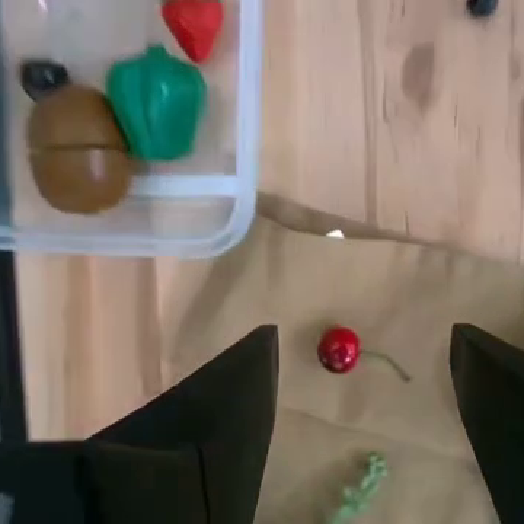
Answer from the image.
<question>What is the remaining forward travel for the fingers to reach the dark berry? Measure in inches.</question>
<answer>7.4</answer>
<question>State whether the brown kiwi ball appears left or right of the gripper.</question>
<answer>left</answer>
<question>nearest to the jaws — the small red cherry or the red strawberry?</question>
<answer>small red cherry</answer>
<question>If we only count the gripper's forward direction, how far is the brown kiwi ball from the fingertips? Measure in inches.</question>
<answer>5.8</answer>
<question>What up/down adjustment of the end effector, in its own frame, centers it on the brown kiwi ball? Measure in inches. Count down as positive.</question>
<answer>-0.8</answer>
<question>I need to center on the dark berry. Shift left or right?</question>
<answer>left</answer>
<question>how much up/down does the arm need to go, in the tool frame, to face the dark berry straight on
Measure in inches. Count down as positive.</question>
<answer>-2.4</answer>
